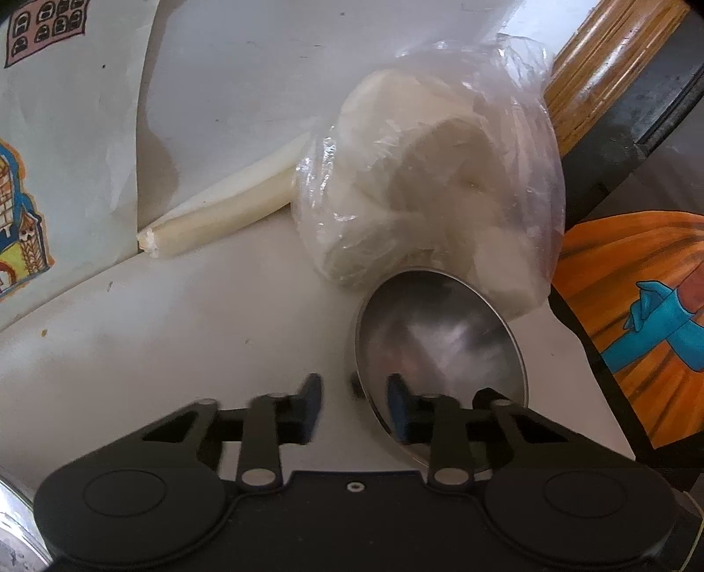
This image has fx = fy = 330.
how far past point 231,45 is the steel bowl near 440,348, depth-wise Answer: 90 millimetres
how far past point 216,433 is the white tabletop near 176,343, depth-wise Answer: 79 millimetres
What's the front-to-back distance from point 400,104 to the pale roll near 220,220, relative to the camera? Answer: 55 millimetres
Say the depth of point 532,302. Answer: 211 millimetres
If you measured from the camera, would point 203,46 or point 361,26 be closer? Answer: point 203,46
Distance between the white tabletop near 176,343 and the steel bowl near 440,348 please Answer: 159 millimetres
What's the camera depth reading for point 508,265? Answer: 197 millimetres
